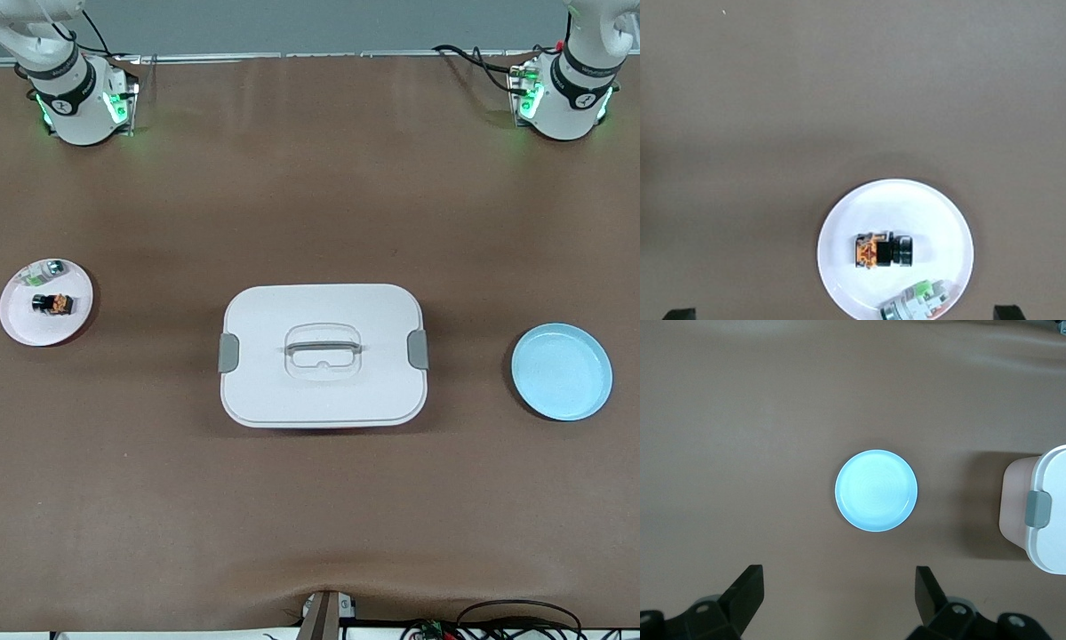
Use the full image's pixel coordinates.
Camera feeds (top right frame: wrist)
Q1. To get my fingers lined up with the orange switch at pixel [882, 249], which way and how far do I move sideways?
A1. Around 1.9 centimetres to the right.

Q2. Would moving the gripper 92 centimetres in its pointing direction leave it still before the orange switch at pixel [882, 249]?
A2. no

